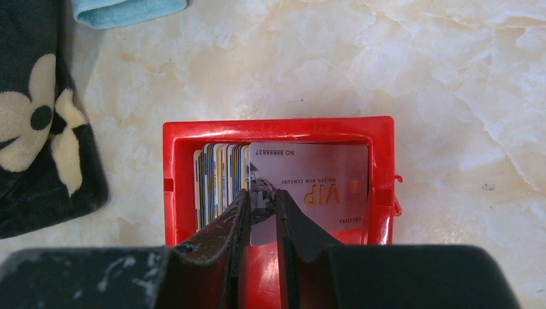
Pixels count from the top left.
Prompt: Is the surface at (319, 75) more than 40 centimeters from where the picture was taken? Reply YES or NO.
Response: NO

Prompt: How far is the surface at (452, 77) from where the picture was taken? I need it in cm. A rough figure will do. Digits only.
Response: 18

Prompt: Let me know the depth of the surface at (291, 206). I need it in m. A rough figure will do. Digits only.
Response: 0.12

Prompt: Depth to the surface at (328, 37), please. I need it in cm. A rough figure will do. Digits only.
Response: 20

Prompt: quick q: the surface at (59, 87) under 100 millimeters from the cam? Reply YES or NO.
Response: NO

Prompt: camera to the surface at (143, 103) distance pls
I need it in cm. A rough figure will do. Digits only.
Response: 26

